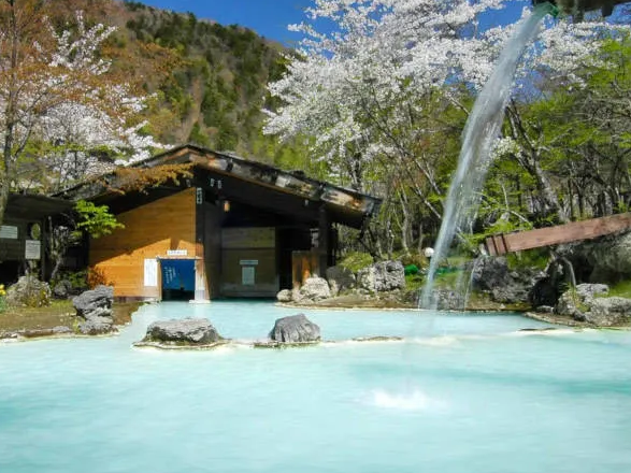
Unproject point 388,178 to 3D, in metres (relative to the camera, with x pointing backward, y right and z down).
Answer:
(-21.04, 2.50, -2.05)

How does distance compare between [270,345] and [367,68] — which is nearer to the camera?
[270,345]

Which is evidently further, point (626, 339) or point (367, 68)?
point (367, 68)

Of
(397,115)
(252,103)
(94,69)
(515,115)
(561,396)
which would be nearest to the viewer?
(561,396)

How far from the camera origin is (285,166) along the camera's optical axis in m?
28.4

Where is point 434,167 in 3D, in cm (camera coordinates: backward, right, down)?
(-2012, 390, -234)

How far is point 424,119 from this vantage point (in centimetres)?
1890

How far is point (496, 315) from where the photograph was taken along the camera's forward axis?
14.2 meters

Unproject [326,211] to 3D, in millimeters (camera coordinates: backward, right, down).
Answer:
(-18184, 277, -792)

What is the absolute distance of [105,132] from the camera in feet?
57.1

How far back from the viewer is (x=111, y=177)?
1578 centimetres

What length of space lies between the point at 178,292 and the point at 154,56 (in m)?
8.89

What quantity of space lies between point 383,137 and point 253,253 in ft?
19.2

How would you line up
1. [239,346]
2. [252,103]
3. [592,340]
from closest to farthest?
[239,346], [592,340], [252,103]

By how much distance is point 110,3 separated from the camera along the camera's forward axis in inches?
479

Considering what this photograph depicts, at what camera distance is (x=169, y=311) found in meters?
14.8

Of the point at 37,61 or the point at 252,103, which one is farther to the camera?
the point at 252,103

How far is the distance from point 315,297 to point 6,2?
10.7 m

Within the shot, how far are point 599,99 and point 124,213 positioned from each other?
13.3 meters

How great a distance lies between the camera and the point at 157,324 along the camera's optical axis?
334 inches

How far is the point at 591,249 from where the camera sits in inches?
563

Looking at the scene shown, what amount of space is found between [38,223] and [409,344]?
10.9m

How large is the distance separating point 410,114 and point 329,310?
7335mm
